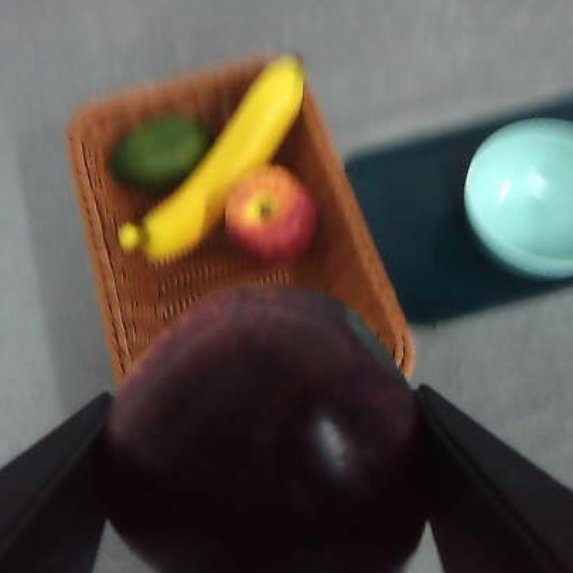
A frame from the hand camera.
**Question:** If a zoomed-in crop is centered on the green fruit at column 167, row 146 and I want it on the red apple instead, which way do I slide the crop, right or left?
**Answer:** Right

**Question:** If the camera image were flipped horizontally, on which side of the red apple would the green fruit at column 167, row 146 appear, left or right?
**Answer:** Right

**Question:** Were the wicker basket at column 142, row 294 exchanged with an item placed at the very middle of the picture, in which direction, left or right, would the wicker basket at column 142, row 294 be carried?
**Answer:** Right

